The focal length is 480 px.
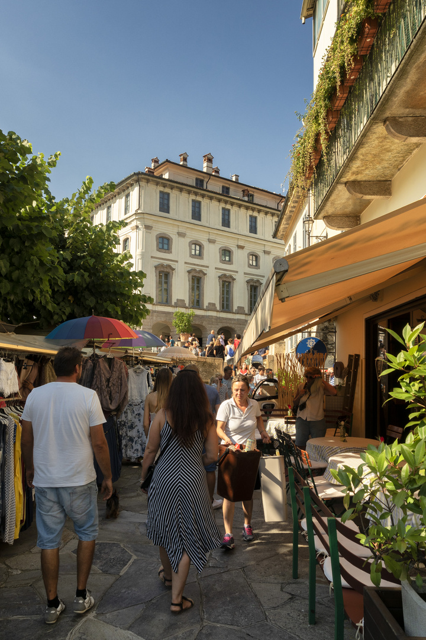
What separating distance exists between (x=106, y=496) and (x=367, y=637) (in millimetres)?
2257

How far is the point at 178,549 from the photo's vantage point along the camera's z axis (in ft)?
10.6

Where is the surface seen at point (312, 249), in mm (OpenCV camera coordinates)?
(690, -488, 3338)

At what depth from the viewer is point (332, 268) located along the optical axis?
3.55 meters

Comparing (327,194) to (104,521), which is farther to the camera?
(327,194)

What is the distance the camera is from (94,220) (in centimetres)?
4591

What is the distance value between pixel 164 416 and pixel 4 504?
1778mm

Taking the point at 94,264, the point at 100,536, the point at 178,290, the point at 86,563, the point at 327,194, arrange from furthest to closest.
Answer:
the point at 178,290
the point at 94,264
the point at 327,194
the point at 100,536
the point at 86,563

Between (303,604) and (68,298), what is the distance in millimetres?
8931

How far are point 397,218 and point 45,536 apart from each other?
130 inches

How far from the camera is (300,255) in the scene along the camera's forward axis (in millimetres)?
3293

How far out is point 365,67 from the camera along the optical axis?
5.00m

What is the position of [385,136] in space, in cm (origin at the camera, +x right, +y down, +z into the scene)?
(179, -191, 498)

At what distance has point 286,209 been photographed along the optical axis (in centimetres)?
1959

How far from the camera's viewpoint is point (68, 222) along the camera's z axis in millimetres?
11445

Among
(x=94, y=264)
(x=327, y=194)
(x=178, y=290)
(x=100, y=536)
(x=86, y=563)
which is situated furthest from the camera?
(x=178, y=290)

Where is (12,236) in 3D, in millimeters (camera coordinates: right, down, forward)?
(-3053, -1263, 7285)

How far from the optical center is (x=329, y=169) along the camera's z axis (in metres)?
6.61

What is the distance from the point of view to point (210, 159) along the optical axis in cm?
4541

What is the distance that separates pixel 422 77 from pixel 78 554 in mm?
4550

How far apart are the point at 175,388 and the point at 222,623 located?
156cm

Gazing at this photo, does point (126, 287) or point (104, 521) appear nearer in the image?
point (104, 521)

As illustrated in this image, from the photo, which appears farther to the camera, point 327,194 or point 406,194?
point 327,194
